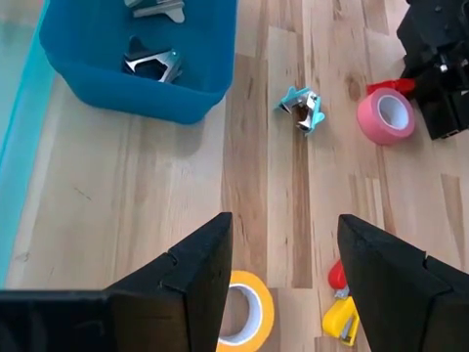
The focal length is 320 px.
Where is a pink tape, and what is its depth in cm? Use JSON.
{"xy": [385, 109], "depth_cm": 35.9}
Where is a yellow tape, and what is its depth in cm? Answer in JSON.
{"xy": [263, 302], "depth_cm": 24.0}
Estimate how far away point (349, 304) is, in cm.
27.5
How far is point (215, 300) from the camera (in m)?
0.079
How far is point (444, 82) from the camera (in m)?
0.360
